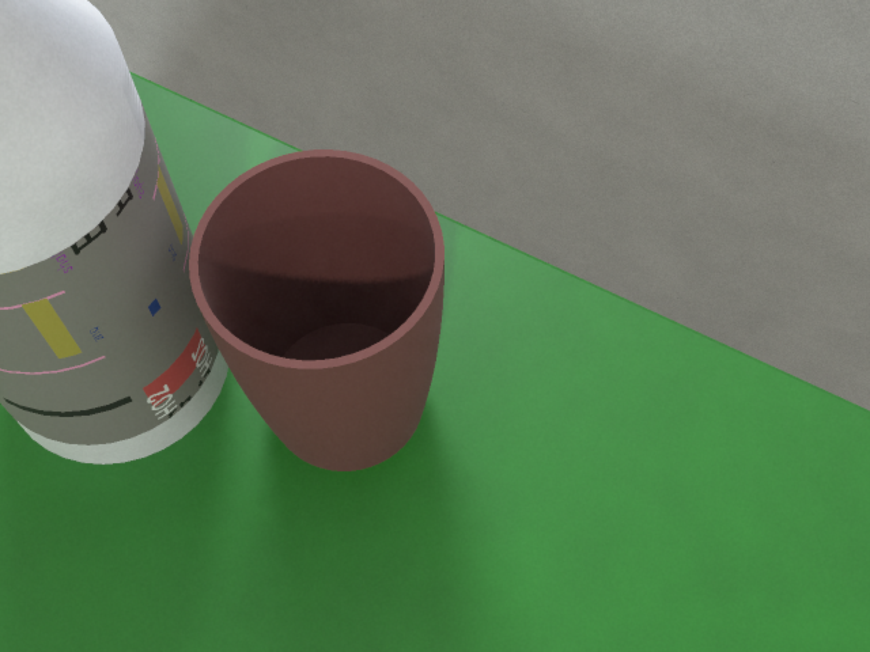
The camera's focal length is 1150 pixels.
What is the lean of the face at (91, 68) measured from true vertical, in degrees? 30
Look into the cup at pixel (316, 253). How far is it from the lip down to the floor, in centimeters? 7.6
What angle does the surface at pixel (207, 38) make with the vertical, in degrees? 0
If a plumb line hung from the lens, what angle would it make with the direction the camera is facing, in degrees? 27
